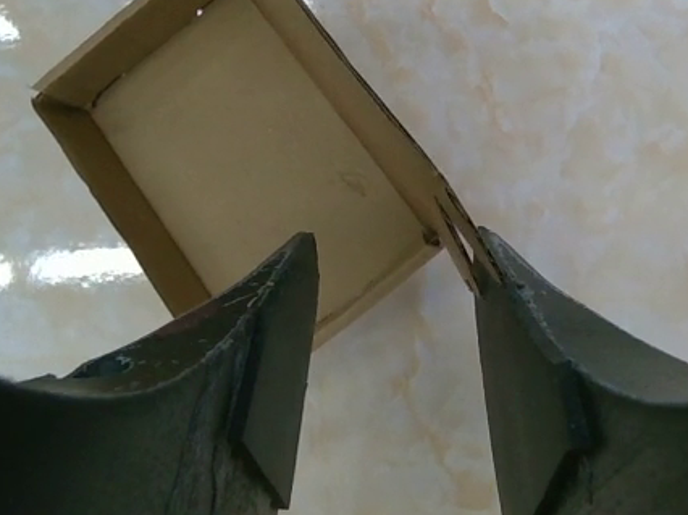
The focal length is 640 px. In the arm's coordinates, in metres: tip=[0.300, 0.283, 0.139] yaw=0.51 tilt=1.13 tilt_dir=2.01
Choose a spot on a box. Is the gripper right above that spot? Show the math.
Box: at (220, 126)
Going straight down, the gripper lands at: (363, 276)
Error right in the image ≈ -0.055 m
Error up in the image ≈ 0.056 m
Image right, in the arm's axes = (cos(yaw), sin(yaw)) = (cos(0.51), sin(0.51)) = (0.873, 0.488)
Image up, in the arm's axes = (-sin(yaw), cos(yaw)) = (-0.488, 0.873)
Move = error right * image right + error up * image up = -0.055 * (0.873, 0.488) + 0.056 * (-0.488, 0.873) = (-0.075, 0.022) m
Target = tip + move = (0.300, 0.283) + (-0.075, 0.022) = (0.225, 0.305) m
Distance to move = sqrt((-0.075)^2 + 0.022^2) = 0.078 m
Lined up (within 0.02 m)? 0.078 >= 0.02, so no
